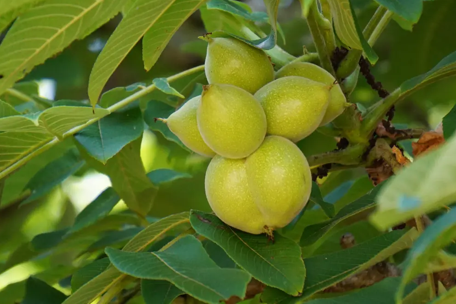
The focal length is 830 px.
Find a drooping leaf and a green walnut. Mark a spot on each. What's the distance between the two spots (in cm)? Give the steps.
Drooping leaf: pixel (55, 29), depth ≈ 45.0 cm
Green walnut: pixel (293, 106), depth ≈ 48.0 cm
Offset in the image plane ≈ 13.9 cm
Depth offset = 48.0 − 45.0 = 3.0 cm
Distance = √(offset in the image plane² + depth offset²) = √(13.9² + 3.0²) = 14.2 cm
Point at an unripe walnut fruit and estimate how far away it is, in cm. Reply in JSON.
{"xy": [318, 77], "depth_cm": 51.1}
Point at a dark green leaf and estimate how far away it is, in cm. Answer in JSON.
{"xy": [256, 252], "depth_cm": 47.9}
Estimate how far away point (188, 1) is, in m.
0.47
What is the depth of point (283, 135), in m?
0.49
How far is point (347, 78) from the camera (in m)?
0.55
